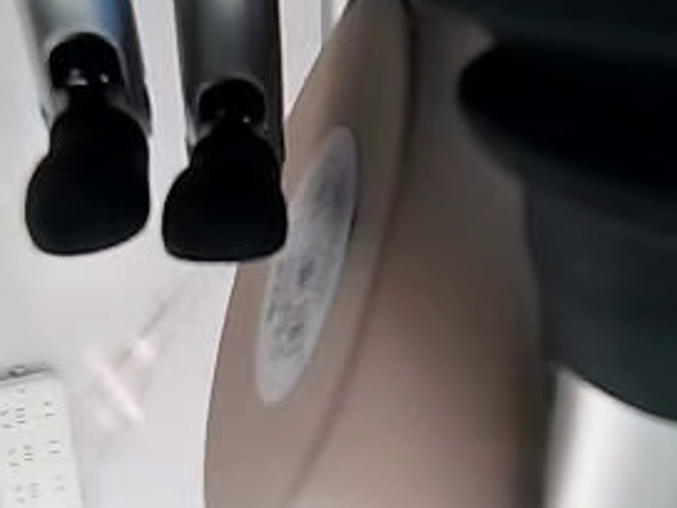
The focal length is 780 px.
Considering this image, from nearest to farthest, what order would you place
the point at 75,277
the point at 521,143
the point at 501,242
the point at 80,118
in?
the point at 521,143
the point at 501,242
the point at 80,118
the point at 75,277

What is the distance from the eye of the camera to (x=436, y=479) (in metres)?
0.10

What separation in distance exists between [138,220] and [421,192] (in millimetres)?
42

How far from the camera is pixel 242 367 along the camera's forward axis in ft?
0.45

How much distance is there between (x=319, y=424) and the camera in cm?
9.7

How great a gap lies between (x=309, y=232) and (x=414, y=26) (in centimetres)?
3.5

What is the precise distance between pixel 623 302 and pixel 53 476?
78.9 centimetres

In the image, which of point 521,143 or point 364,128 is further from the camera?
point 364,128

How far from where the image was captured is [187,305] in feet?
2.68

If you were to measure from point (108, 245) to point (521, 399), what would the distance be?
0.06m

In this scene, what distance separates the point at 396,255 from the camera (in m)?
0.09

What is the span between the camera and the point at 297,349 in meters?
0.11

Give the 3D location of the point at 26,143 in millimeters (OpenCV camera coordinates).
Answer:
(-284, -100, 715)

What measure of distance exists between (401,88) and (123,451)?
791 millimetres

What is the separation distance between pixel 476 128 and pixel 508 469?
0.152ft

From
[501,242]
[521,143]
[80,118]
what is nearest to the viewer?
[521,143]

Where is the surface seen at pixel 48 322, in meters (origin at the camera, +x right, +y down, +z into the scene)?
(-0.282, 0.066, 0.755)

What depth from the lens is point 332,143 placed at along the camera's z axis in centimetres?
11.8

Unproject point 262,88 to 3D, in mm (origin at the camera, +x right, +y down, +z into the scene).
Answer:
(-12, -26, 122)

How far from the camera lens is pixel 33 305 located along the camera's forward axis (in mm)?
746

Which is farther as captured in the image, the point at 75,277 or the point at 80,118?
the point at 75,277

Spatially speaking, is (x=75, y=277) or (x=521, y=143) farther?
(x=75, y=277)

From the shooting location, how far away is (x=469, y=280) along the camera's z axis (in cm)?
9.2
